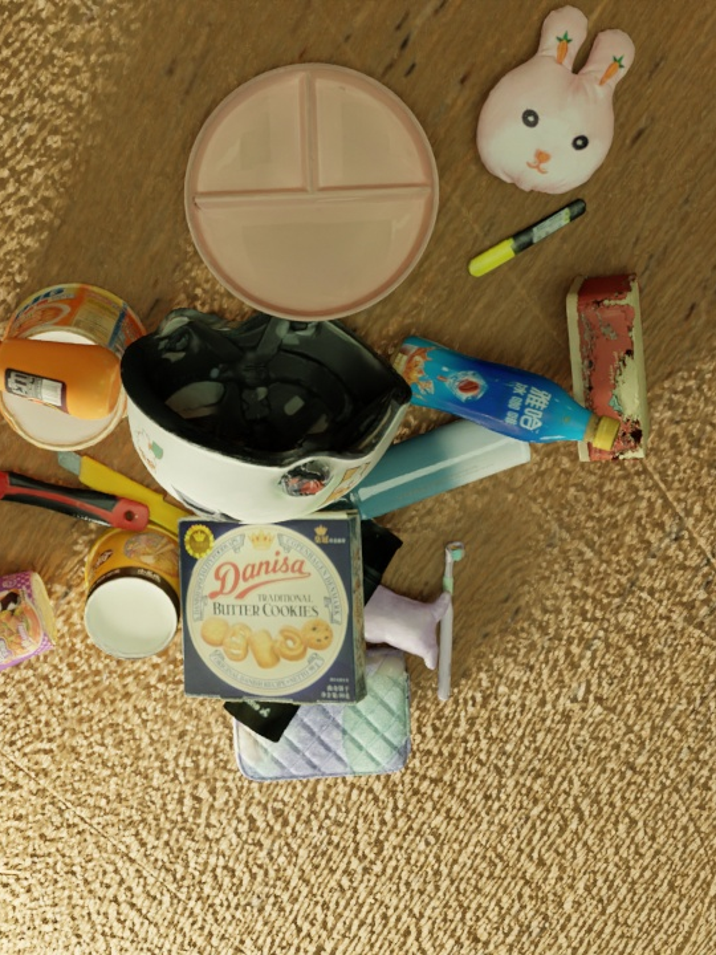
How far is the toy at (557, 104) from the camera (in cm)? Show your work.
Edge pixels: (584, 15), (501, 181)
True size parallel to the image plane ≈ 16.6 cm
Size in the image = √((584 − 501)² + (181 − 15)²) = 186 px
Focal length ≈ 1220 px
Distance = focal length × true size / size in the image = 1220 × 16.6 / 186 = 108.9 cm
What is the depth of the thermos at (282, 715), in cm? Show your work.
Edge pixels: (394, 533), (247, 728)
True size parallel to the image plane ≈ 25.0 cm
Size in the image = √((394 − 247)² + (728 − 533)²) = 244 px
Distance = focal length × true size / size in the image = 1220 × 25.0 / 244 = 125.0 cm
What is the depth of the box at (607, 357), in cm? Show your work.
Edge pixels: (599, 276), (613, 459)
True size parallel to the image plane ≈ 17.4 cm
Size in the image = √((613 − 599)² + (459 − 276)²) = 184 px
Distance = focal length × true size / size in the image = 1220 × 17.4 / 184 = 115.4 cm
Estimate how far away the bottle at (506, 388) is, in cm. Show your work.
Edge pixels: (394, 361), (618, 436)
True size parallel to the image plane ≈ 22.3 cm
Size in the image = √((618 − 394)² + (436 − 361)²) = 236 px
Distance = focal length × true size / size in the image = 1220 × 22.3 / 236 = 115.3 cm
